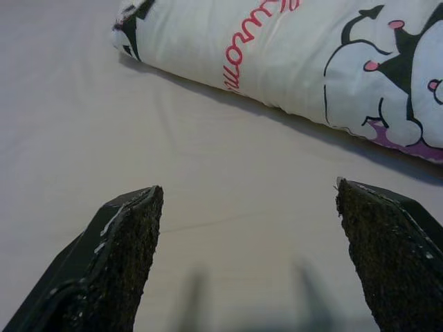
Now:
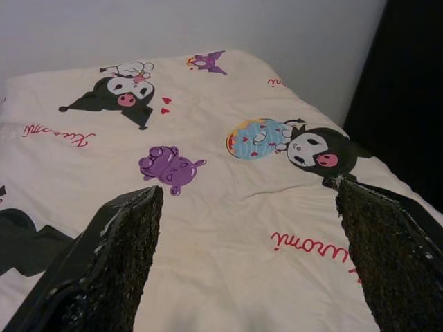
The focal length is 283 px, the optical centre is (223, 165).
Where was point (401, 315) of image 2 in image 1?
on the gripper
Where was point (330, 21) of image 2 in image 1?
out of view
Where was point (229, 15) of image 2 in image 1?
out of view
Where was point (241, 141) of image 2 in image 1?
out of view
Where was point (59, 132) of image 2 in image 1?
out of view
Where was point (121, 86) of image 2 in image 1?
out of view
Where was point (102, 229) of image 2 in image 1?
on the gripper
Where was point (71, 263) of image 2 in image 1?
on the gripper
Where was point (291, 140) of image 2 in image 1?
out of view
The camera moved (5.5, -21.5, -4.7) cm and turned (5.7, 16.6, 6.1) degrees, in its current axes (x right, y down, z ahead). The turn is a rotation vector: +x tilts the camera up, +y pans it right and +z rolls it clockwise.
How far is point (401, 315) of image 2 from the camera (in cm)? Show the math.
Same point in image 1: it moves with the camera, so can't triangulate
Estimated depth ≈ 6.8 cm
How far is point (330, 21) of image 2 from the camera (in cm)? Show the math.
Same point in image 1: out of view, so can't triangulate
Estimated depth ≈ 90.6 cm
